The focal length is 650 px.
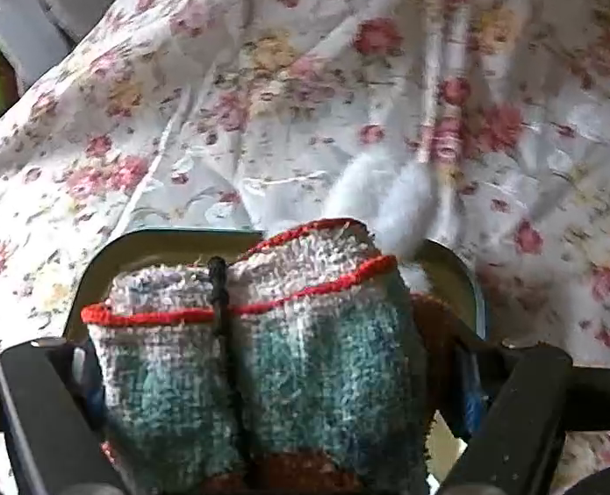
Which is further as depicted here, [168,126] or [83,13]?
[83,13]

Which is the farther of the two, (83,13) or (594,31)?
(83,13)

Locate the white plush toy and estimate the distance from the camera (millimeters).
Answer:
(384, 198), 279 millimeters

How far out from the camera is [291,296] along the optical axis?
0.335 feet

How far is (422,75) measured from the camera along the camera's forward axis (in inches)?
13.55

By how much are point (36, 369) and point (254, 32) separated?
306 millimetres

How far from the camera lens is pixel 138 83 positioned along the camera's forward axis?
0.386 m

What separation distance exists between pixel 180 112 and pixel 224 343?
30.9cm

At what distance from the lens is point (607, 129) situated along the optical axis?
31.5 cm

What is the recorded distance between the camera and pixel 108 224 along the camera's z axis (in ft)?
1.240

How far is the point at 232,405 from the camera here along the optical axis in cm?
9.9

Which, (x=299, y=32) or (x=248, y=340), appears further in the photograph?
(x=299, y=32)

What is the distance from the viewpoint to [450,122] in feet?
1.106

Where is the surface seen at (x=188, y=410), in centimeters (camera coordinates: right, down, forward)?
(-1.7, 2.5, 9.7)

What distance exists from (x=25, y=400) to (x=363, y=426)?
49mm

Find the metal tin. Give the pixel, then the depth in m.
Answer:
(455,277), 0.289 m

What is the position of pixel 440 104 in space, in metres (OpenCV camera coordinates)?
(0.072, -0.075, 0.339)

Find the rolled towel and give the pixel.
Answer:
[261,365]

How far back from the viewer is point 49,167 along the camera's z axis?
41.4 centimetres

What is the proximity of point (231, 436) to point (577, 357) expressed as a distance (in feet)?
0.774
